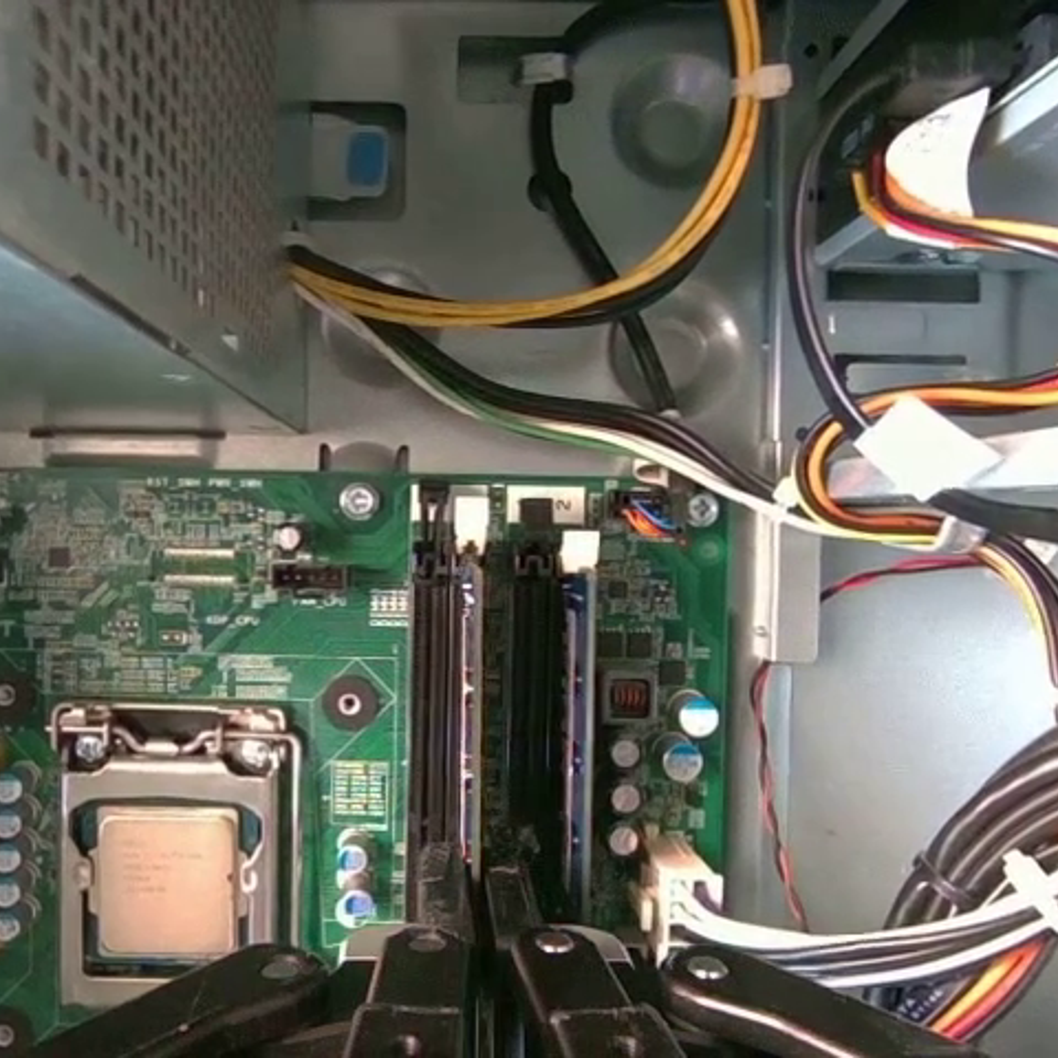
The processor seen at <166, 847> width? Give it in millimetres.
32 mm.
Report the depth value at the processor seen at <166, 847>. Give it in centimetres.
18.3 cm.
